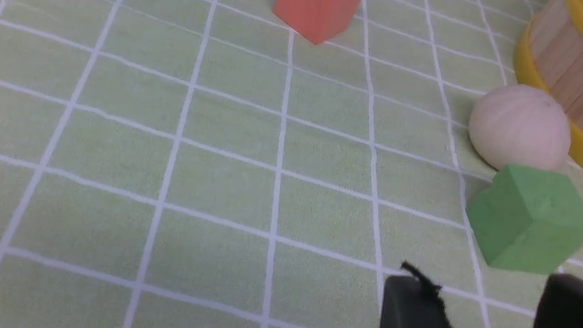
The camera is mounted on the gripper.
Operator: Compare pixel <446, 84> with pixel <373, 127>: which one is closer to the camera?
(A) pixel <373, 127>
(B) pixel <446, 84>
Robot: (A)
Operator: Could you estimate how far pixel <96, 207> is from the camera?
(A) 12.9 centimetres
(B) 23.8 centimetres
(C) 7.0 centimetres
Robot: (B)
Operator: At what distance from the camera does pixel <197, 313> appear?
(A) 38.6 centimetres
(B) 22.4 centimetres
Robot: (B)
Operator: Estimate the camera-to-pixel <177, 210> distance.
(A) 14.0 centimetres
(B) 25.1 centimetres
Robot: (B)
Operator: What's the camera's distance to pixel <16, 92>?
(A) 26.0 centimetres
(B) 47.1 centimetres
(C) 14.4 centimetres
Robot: (A)
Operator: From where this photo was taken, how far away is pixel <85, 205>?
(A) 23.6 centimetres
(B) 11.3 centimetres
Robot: (A)
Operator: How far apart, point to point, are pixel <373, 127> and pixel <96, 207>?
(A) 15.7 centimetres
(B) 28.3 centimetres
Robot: (A)
